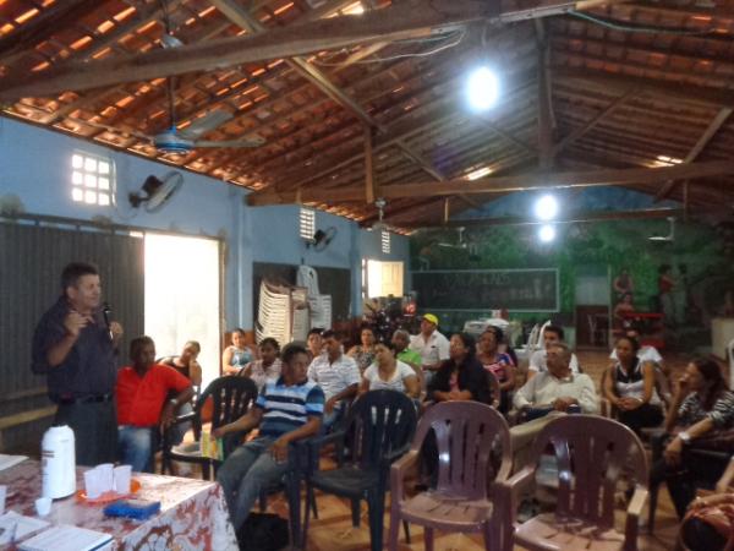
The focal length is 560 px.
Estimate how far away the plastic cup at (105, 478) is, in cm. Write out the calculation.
Endpoints: (104, 463), (108, 491)
True span ~ 9.1 cm
Apparent span = sqrt((108 - 104)**2 + (491 - 463)**2) = 28 px
Depth = focal length * true span / apparent span = 560 * 9.1 / 28 = 182.0 cm
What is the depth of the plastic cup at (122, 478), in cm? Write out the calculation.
Endpoints: (123, 465), (121, 495)
True span ~ 10.0 cm
Apparent span = sqrt((123 - 121)**2 + (495 - 465)**2) = 30 px
Depth = focal length * true span / apparent span = 560 * 10.0 / 30 = 186.7 cm
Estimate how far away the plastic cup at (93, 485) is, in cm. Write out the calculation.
Endpoints: (91, 468), (93, 499)
True span ~ 9.7 cm
Apparent span = sqrt((93 - 91)**2 + (499 - 468)**2) = 31 px
Depth = focal length * true span / apparent span = 560 * 9.7 / 31 = 175.2 cm
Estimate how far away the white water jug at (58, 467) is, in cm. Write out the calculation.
Endpoints: (57, 425), (58, 499)
True span ~ 23.7 cm
Apparent span = sqrt((58 - 57)**2 + (499 - 425)**2) = 74 px
Depth = focal length * true span / apparent span = 560 * 23.7 / 74 = 179.4 cm
